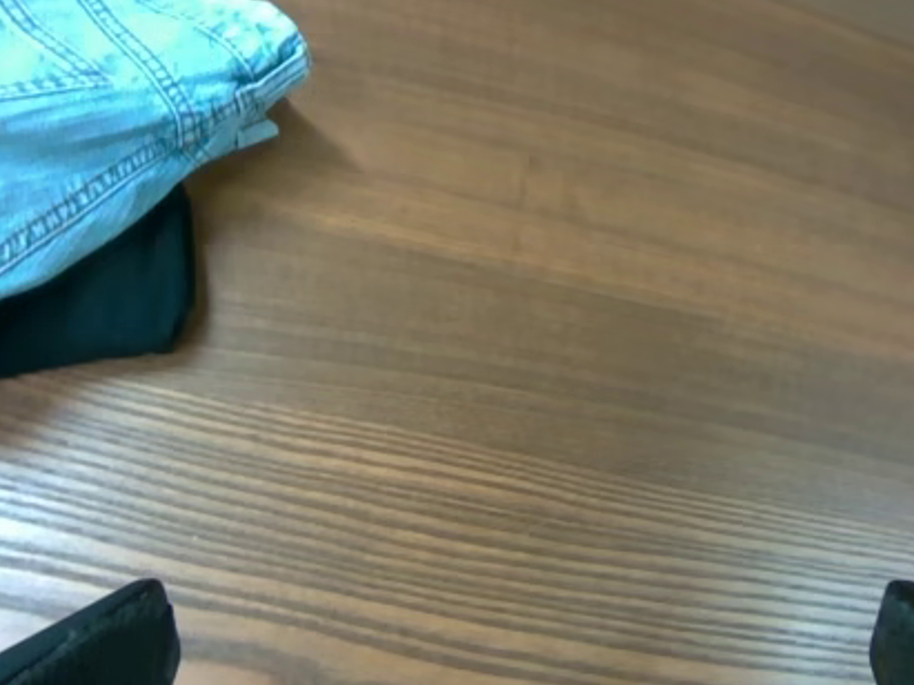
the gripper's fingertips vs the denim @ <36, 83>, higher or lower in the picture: lower
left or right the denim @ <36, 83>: left
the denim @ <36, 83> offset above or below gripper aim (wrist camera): up: 0.04 meters
